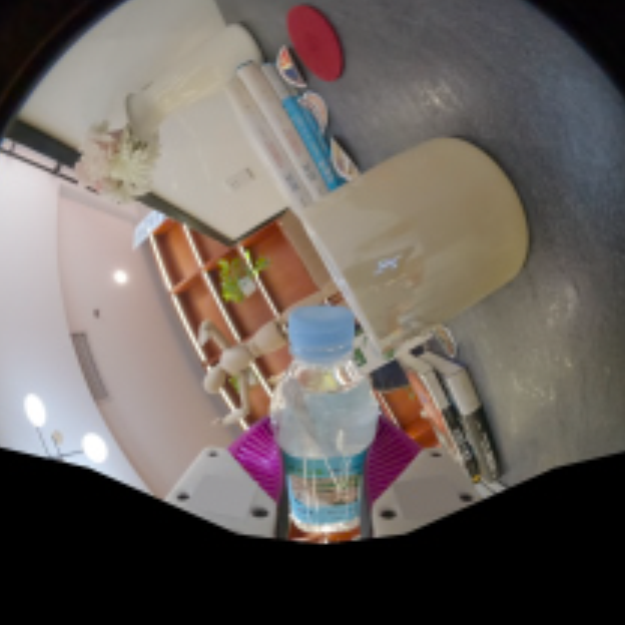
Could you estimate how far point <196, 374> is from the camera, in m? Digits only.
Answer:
2.27
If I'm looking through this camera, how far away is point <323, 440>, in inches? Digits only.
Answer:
4
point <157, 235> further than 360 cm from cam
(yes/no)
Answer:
no
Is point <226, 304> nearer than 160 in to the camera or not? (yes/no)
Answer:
yes
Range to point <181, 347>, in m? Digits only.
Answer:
2.28
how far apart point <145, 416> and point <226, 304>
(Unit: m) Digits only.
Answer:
1.28
